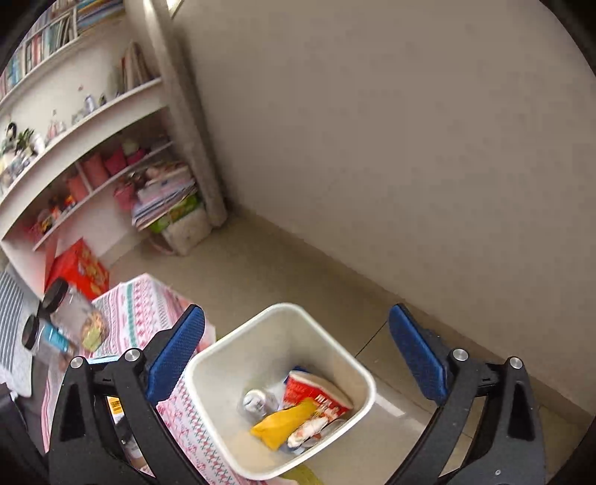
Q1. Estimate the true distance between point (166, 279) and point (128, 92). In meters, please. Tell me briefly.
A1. Around 0.766m.

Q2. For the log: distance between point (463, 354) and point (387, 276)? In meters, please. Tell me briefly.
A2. Roughly 0.489m.

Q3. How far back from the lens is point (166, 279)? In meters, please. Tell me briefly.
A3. About 0.861m from the camera.

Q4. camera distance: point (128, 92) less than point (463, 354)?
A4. no

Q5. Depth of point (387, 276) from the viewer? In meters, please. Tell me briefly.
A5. About 0.524m from the camera.

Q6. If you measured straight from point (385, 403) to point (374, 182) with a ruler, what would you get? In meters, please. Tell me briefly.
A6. Best guess: 0.481m.

